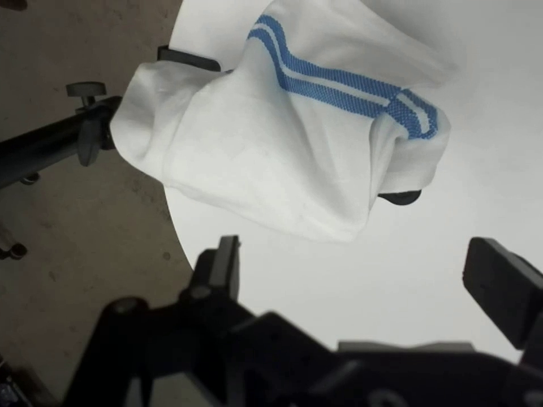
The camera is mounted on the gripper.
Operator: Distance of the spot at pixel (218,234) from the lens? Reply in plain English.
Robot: About 2.1 feet from the camera.
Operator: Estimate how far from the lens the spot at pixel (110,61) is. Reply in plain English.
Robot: Estimated at 4.7 feet.
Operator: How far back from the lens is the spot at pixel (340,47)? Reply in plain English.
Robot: Close to 0.9 feet.
